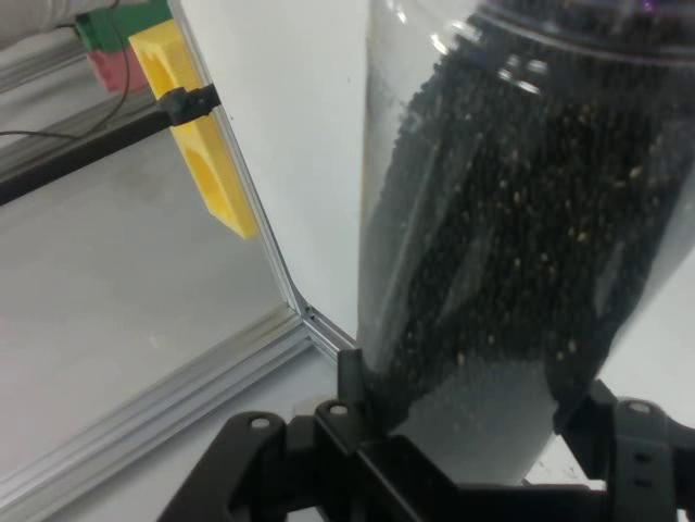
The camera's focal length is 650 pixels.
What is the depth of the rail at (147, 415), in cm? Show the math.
Physical size ≈ 7.2 cm
Edge pixels: (136, 396), (163, 442)
Apparent size = √((163 − 136)² + (442 − 396)²) = 53 px
Distance from the camera = focal length × physical size ÷ apparent size = 650 × 7.2 ÷ 53 = 88.3 cm
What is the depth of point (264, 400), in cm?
91.1
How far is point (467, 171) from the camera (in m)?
0.123
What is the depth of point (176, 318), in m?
1.115
